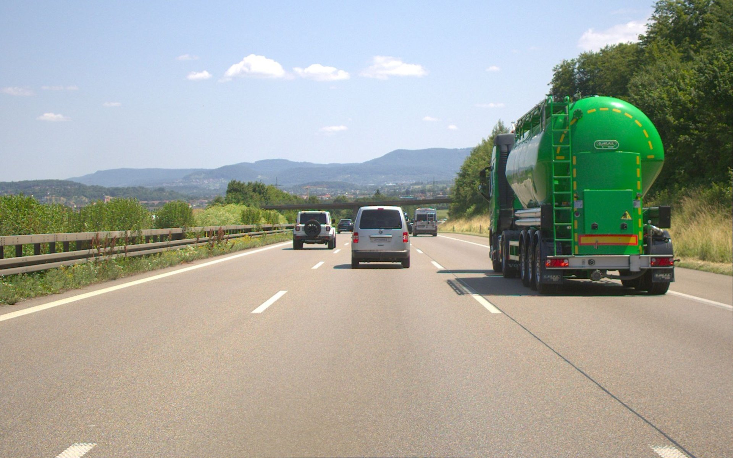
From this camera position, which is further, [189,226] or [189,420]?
[189,226]

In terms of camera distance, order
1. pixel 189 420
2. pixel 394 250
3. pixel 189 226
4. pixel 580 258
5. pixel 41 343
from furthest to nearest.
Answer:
pixel 189 226, pixel 394 250, pixel 580 258, pixel 41 343, pixel 189 420

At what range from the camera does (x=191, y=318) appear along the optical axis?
748 inches

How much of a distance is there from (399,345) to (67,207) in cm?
2210

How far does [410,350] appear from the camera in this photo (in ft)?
47.8

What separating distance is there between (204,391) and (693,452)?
4.41 m

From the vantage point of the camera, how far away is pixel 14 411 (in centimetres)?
1000

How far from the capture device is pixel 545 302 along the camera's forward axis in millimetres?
23591

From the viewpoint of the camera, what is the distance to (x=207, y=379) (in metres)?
11.8

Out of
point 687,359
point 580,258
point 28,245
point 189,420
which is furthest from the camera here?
point 28,245

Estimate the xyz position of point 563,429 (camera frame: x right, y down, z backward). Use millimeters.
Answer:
(1406, 1439, -9211)

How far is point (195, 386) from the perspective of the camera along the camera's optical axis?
11.5m

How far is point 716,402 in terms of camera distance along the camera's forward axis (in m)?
10.6

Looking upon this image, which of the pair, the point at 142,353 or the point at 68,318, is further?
the point at 68,318

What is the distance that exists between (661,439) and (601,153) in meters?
15.3

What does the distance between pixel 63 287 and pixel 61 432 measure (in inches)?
654

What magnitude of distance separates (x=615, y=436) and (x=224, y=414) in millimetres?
2930

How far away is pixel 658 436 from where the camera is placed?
353 inches

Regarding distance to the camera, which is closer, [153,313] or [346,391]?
[346,391]

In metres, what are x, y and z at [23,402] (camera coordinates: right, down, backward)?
(-2.72, 1.42, -10.46)

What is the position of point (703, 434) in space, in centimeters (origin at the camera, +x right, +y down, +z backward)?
(236, 145, -908)

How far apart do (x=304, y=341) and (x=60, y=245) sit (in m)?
16.7

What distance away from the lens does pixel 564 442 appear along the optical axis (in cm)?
882
